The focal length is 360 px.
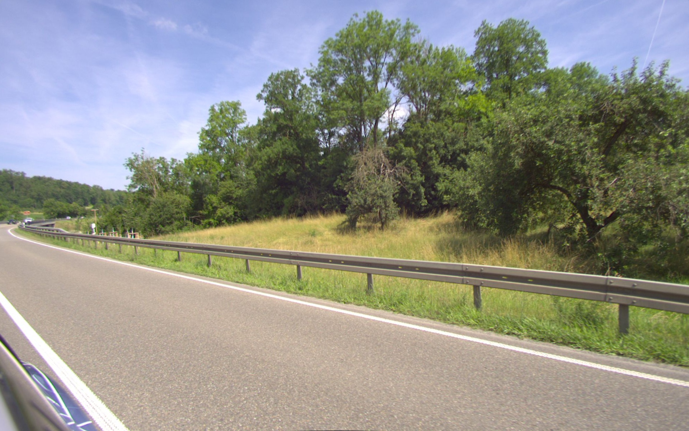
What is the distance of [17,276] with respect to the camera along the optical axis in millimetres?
10308

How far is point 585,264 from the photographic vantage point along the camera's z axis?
37.5ft

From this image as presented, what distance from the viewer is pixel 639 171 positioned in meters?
12.1

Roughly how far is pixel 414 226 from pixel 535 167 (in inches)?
619

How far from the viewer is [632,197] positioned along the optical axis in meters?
10.7

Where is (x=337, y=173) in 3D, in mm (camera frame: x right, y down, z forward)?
(-201, -4654, 41826)

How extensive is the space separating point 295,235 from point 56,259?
1979 cm

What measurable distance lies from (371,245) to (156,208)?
53140 mm

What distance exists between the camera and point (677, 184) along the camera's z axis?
10540 mm

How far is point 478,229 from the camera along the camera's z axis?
2275 centimetres

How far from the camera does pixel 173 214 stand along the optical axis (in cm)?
6492

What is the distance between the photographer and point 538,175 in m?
15.4

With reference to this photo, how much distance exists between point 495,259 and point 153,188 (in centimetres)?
7112

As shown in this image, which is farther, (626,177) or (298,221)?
(298,221)

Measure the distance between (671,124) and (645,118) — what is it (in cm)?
125

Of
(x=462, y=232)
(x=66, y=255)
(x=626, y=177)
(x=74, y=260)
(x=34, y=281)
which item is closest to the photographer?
(x=34, y=281)

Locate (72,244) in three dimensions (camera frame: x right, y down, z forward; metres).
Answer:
(-17.44, 1.91, 23.42)

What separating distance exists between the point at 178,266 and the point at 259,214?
43639 millimetres

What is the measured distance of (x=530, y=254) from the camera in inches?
507

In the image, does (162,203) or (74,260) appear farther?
(162,203)

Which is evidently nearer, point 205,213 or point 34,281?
point 34,281

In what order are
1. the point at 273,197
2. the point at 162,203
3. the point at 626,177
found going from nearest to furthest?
the point at 626,177 → the point at 273,197 → the point at 162,203

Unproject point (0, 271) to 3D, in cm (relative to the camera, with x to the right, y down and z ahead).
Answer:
(-1083, 179, 1147)
